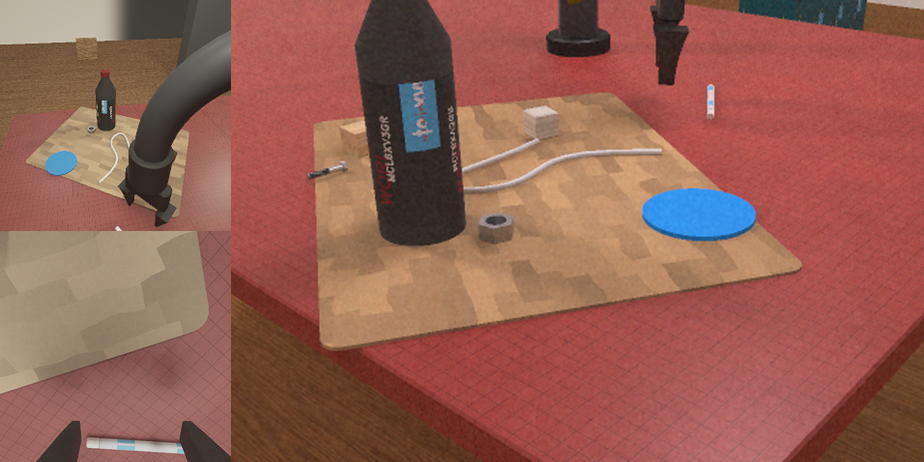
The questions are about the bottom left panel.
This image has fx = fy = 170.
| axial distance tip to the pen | 3.1 centimetres |
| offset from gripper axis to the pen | 0.8 centimetres to the right, then 5.2 centimetres down |
